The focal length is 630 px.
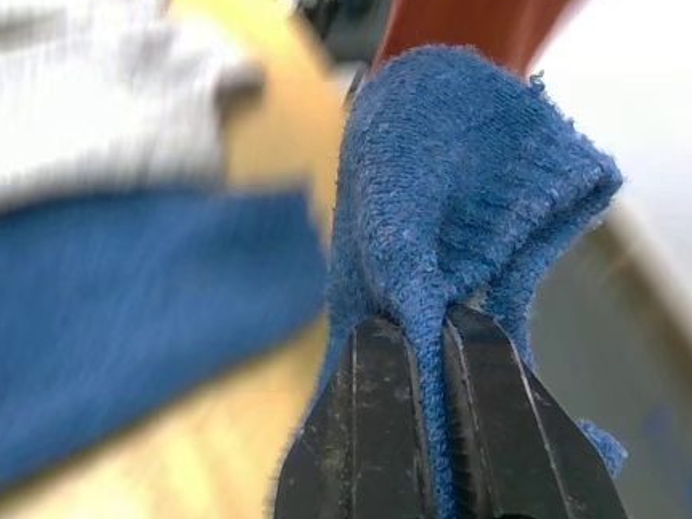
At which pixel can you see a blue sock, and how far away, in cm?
[468,180], 11.1 cm

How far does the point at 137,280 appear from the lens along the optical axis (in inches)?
7.40

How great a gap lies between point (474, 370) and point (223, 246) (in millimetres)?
143

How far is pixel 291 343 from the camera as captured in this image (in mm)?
199

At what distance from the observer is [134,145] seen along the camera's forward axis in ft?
0.695

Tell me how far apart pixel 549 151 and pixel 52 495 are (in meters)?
0.143

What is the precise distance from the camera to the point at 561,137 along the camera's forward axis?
0.115 meters

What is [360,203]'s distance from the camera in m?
0.105

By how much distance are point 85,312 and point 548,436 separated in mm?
147

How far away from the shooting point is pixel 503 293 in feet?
0.353

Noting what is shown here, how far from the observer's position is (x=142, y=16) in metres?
0.250

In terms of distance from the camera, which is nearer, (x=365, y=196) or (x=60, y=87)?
(x=365, y=196)

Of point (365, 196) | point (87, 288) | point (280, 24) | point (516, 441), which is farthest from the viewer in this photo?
point (280, 24)

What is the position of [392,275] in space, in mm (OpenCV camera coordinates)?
(7, 2, 94)

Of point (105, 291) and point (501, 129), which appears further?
point (105, 291)

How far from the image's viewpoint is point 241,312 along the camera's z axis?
196 mm

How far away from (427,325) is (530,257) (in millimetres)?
35

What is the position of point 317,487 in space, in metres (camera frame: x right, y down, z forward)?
(-0.003, 0.023, 0.064)
